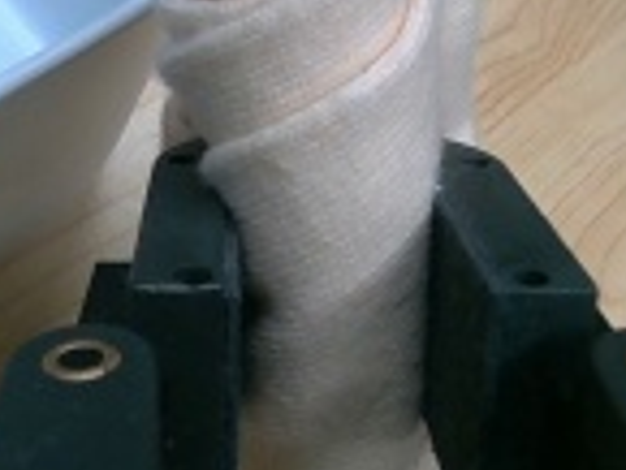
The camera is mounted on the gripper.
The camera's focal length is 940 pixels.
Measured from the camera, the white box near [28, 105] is 0.11 m away.
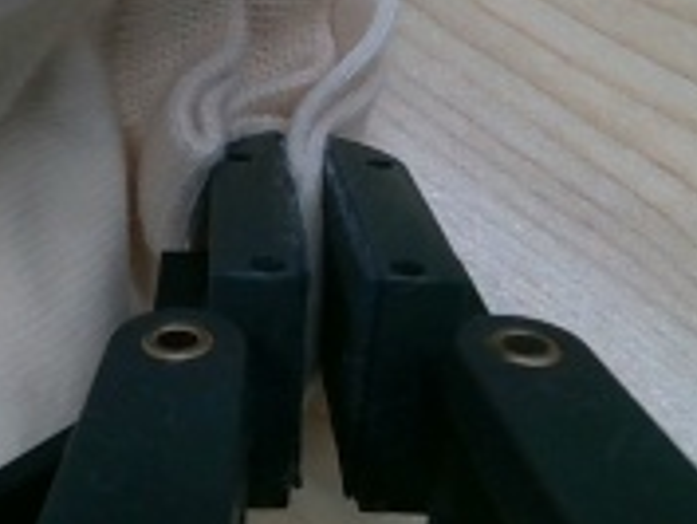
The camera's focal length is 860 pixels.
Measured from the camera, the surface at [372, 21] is 0.11 m away.
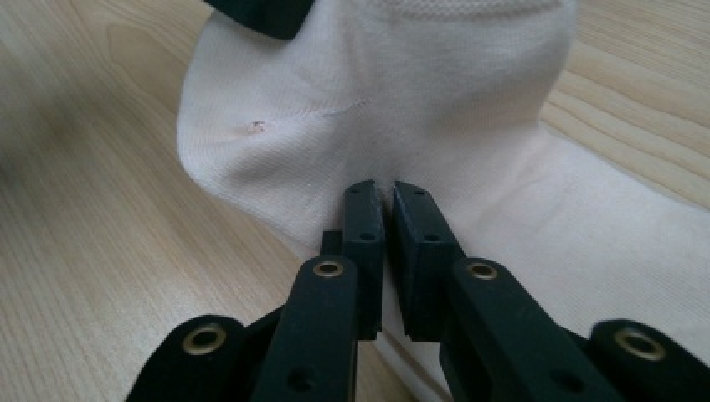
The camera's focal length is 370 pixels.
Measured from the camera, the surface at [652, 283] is 0.10 m away.
